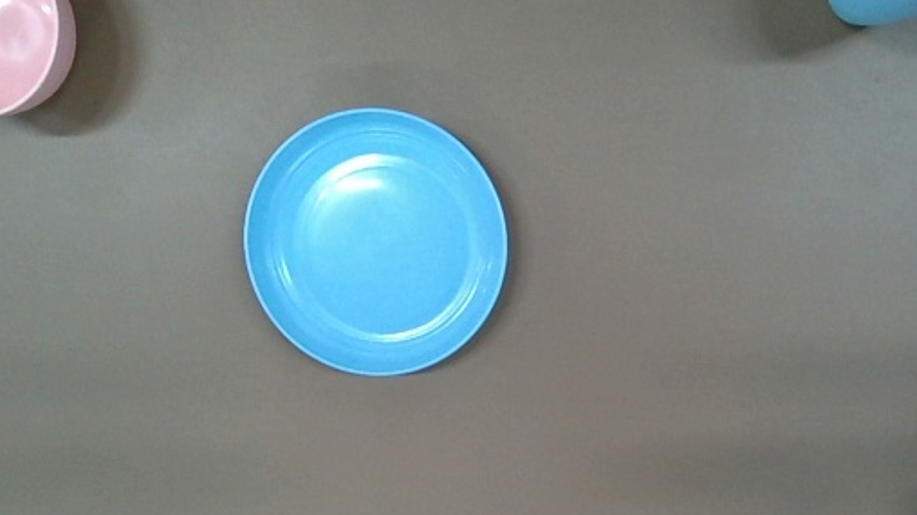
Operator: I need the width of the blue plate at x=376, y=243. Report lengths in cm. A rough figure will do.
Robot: Roughly 20 centimeters
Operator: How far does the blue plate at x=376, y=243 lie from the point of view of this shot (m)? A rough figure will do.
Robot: Roughly 0.54 meters
